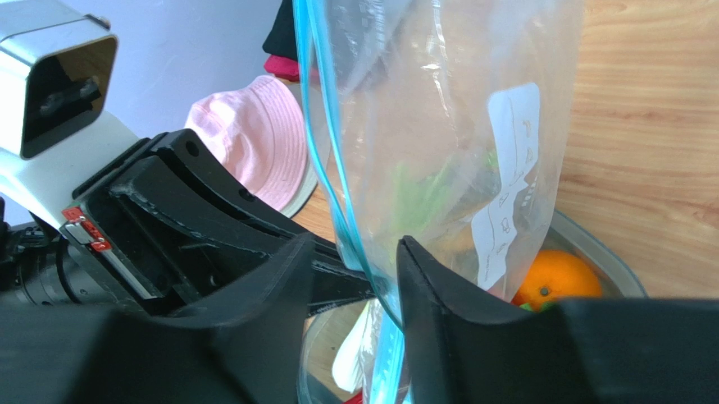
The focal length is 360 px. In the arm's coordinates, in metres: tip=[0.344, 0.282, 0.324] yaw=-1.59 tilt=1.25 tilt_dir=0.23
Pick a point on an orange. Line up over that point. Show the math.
Orange: at (553, 278)
Spot straight below the gripper: (527, 280)
Offset right in the picture ≈ 0.035 m
Offset up in the picture ≈ -0.003 m
Picture right, in the arm's axes = (cos(yaw), sin(yaw)) = (cos(-1.59), sin(-1.59)) = (-0.019, -1.000)
Picture up, in the arm's axes = (-sin(yaw), cos(yaw)) = (1.000, -0.019)
Move = offset right * picture right + offset up * picture up = 0.035 * (-0.019, -1.000) + (-0.003) * (1.000, -0.019) = (-0.004, -0.035) m
Target = tip + move = (0.344, 0.282) + (-0.004, -0.035) = (0.340, 0.247) m
Length of the move = sqrt((-0.004)^2 + (-0.035)^2) = 0.035 m
Lined up to begin with (within 0.02 m)? 0.035 >= 0.02, so no
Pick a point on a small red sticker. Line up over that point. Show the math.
Small red sticker: at (84, 232)
Spot straight below the gripper: (527, 280)
Offset right in the picture ≈ -0.064 m
Offset up in the picture ≈ 0.001 m
Picture right, in the arm's axes = (cos(yaw), sin(yaw)) = (cos(-1.59), sin(-1.59)) = (-0.019, -1.000)
Picture up, in the arm's axes = (-sin(yaw), cos(yaw)) = (1.000, -0.019)
Move = offset right * picture right + offset up * picture up = -0.064 * (-0.019, -1.000) + 0.001 * (1.000, -0.019) = (0.002, 0.064) m
Target = tip + move = (0.344, 0.282) + (0.002, 0.064) = (0.346, 0.346) m
Length of the move = sqrt(0.002^2 + 0.064^2) = 0.064 m
Lined up to begin with (within 0.02 m)? 0.064 >= 0.02, so no
